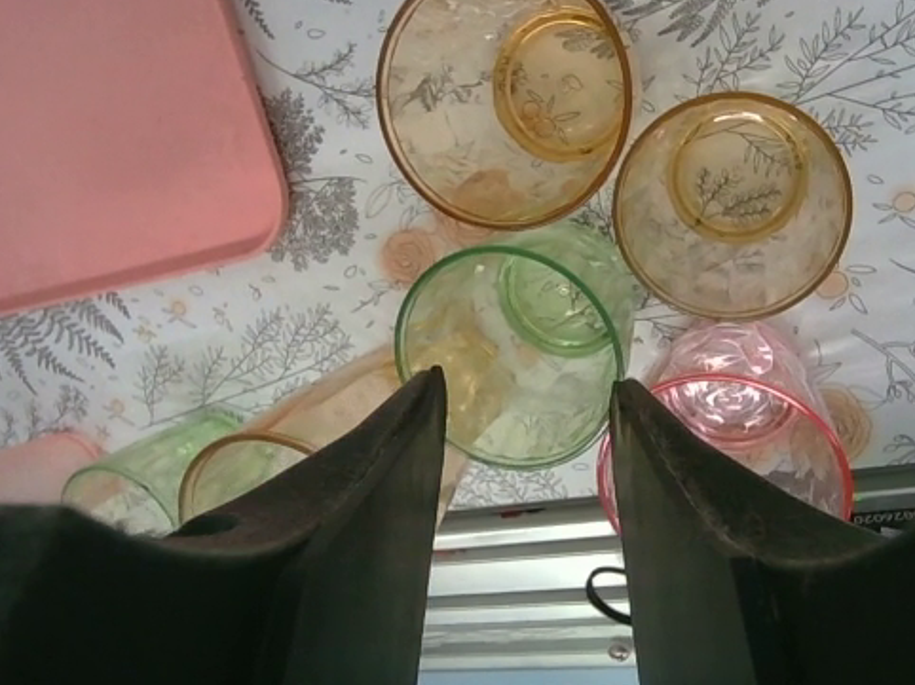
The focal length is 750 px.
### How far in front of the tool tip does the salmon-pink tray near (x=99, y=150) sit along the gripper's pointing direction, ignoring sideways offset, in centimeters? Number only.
22.4

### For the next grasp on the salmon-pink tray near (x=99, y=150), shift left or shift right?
left

